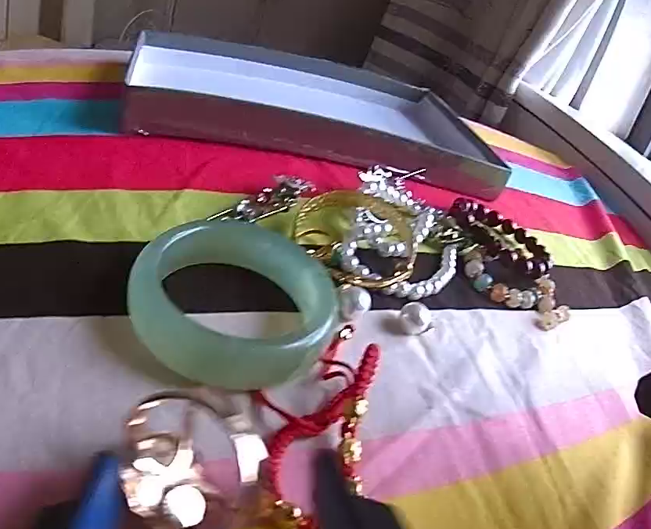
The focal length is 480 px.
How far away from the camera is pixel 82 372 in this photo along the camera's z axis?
137 mm

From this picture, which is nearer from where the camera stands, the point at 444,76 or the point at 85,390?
the point at 85,390

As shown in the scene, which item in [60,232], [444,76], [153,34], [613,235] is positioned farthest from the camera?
[444,76]

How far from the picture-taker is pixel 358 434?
15.6 cm

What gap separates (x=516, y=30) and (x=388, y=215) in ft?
2.096

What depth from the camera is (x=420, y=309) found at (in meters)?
0.208

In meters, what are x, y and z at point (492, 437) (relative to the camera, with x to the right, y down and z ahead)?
(0.070, 0.065, 0.178)

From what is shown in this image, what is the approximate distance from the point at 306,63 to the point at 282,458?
384mm

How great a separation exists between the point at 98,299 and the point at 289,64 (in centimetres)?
33.4

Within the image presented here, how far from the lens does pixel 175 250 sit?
0.583 feet

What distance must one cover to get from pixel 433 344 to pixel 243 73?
317mm

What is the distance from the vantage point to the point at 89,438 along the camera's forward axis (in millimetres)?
121

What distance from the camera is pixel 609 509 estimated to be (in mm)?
170

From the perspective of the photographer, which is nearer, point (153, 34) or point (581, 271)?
point (581, 271)

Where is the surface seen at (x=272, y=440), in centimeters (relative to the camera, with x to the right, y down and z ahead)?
(-1.5, 5.4, 14.1)

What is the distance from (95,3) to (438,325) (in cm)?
104.5

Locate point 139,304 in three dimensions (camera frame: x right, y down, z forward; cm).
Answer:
(-6.0, 1.2, 14.8)

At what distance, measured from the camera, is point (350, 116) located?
0.386 m

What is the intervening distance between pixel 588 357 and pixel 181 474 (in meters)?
0.242

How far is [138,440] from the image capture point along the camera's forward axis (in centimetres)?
11.0

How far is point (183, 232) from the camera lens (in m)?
0.178

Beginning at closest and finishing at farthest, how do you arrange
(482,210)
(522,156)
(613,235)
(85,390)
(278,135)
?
1. (85,390)
2. (278,135)
3. (482,210)
4. (613,235)
5. (522,156)

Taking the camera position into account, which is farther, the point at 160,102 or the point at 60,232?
the point at 160,102
